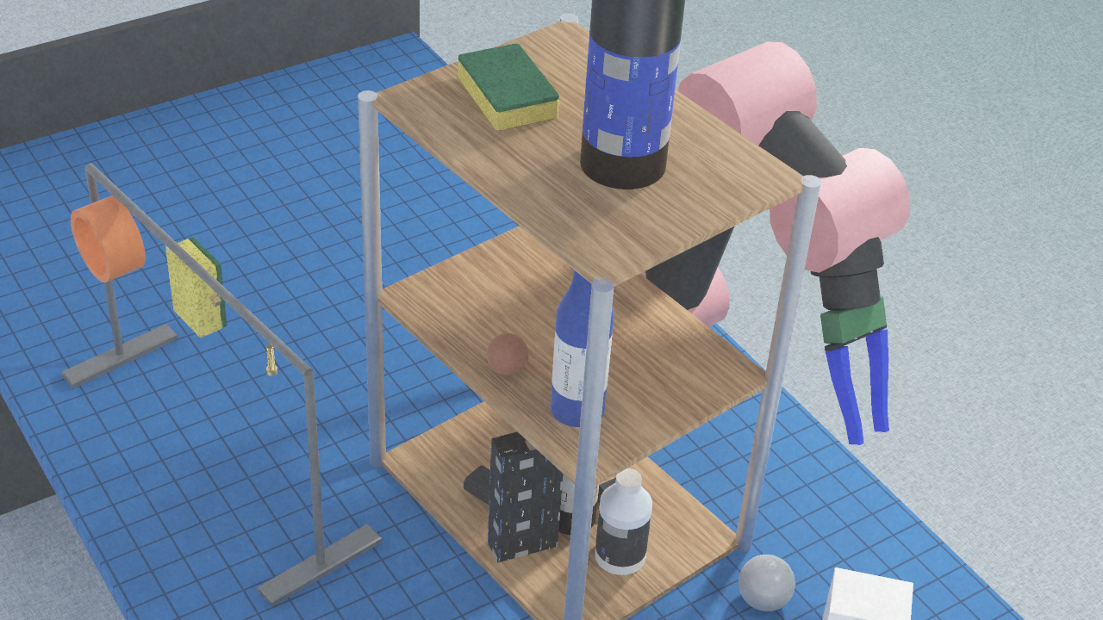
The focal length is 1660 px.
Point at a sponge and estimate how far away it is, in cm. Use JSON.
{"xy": [196, 289], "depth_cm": 193.7}
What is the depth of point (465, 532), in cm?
204.1
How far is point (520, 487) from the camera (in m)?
1.93
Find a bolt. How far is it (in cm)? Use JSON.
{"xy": [271, 361], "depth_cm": 184.1}
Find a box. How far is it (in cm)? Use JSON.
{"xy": [522, 499], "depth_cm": 194.7}
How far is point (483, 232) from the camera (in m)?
2.50
